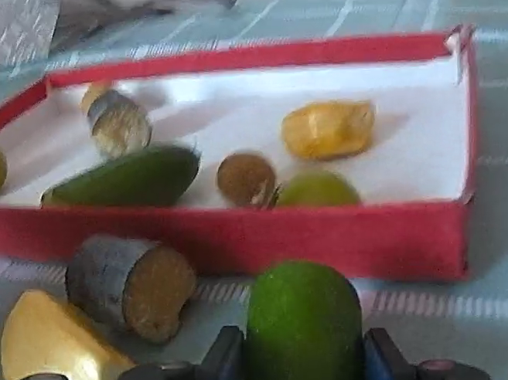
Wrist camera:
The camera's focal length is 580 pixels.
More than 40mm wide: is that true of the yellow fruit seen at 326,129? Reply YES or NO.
NO
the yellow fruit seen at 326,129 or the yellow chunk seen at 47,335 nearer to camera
the yellow chunk
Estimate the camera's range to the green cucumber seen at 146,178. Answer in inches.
10.1in
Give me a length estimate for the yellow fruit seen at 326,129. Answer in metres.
0.046m
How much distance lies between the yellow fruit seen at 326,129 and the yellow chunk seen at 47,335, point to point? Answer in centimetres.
16.4cm
